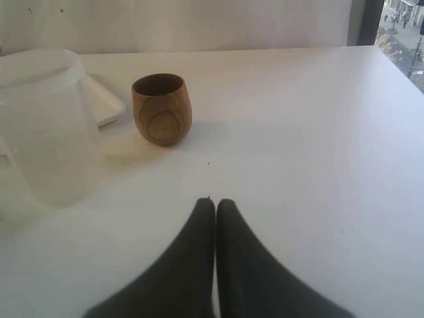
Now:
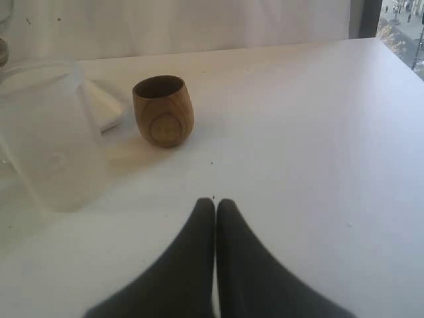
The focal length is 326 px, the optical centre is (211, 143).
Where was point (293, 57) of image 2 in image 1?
[292, 61]
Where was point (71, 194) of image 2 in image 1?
[67, 189]
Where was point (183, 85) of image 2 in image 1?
[183, 84]
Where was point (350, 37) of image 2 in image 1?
[348, 44]
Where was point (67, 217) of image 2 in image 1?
[61, 212]
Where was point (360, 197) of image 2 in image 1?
[355, 202]
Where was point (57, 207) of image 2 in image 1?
[51, 202]
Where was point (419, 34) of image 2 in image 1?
[415, 44]
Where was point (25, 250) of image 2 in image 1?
[18, 243]
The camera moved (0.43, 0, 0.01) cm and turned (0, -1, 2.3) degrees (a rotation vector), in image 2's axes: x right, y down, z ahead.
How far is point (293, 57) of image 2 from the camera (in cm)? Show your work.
Match in image 1: (292, 61)
Lens distortion: small
With the camera's turn undone = (292, 61) rotated by (0, 1, -2.3) degrees = (295, 57)
Shift in x = 295 - 293 = 2 px, too small to triangulate
Depth ≈ 69.9 cm
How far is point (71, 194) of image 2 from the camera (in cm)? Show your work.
Match in image 1: (67, 189)
Lens distortion: small
With the camera's turn undone = (67, 189) rotated by (0, 1, -2.3) degrees = (76, 194)
Shift in x = 76 - 71 = 5 px, too small to triangulate
Depth ≈ 36.8 cm
